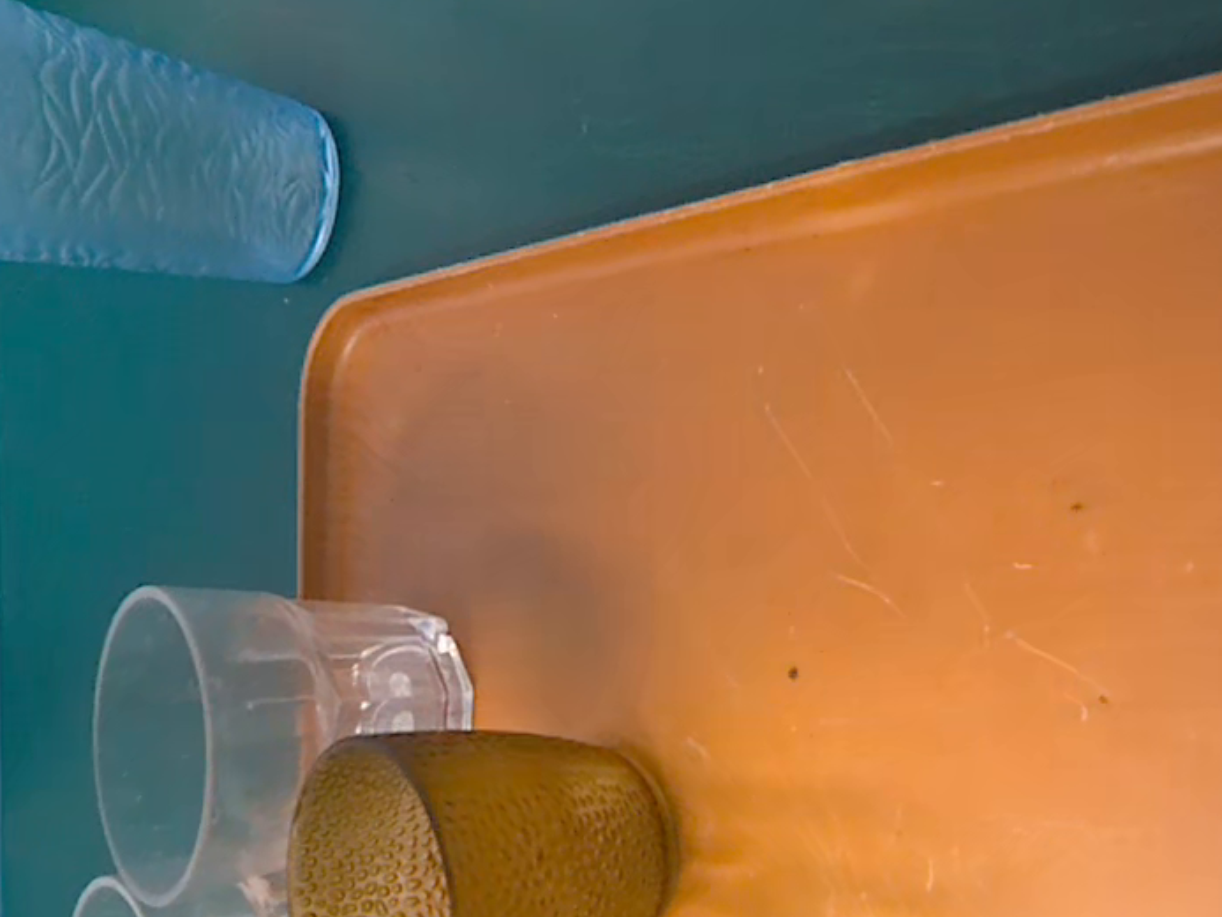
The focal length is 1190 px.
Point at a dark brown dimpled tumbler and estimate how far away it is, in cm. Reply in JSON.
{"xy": [484, 852], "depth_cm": 26.1}
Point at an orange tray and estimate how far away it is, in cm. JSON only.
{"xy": [1013, 492], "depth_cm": 25.0}
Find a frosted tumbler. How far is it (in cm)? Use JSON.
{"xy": [60, 147], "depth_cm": 37.6}
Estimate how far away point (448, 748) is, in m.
0.286
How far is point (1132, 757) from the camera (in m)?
0.231
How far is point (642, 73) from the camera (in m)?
0.338
